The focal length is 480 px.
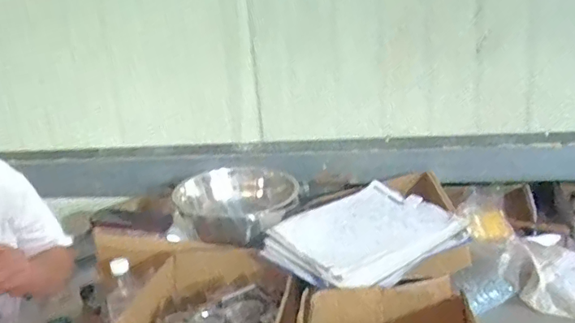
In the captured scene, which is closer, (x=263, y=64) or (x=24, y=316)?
(x=24, y=316)

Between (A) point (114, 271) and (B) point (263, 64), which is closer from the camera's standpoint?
(A) point (114, 271)

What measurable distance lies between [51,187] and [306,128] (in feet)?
2.33

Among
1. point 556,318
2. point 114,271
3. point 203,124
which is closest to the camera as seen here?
point 114,271

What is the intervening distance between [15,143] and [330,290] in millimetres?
1002

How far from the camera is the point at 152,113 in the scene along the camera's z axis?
1.20 m

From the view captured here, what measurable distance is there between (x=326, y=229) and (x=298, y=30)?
0.46 meters

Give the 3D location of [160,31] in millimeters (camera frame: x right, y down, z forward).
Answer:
(-300, -308, 1133)

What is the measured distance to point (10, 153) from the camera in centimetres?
127.1

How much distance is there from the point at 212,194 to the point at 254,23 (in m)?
0.40

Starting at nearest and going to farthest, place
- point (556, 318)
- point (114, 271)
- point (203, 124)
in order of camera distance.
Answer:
point (114, 271) < point (556, 318) < point (203, 124)

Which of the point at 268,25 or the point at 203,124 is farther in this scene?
the point at 203,124

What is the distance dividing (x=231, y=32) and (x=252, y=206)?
399 mm

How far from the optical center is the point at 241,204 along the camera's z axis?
1.04 m

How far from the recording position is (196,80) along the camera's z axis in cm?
115.9

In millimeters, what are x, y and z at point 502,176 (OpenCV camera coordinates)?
(574, 40, 1281)

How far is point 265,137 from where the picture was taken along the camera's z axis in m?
1.17

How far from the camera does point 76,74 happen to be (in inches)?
47.37

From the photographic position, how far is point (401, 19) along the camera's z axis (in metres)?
1.10

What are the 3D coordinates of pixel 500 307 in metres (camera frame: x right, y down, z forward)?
(0.472, 0.323, 1.061)

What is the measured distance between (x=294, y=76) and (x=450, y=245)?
50.6 centimetres

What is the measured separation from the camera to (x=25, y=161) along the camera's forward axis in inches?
50.47

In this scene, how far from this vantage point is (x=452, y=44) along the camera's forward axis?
1092 mm
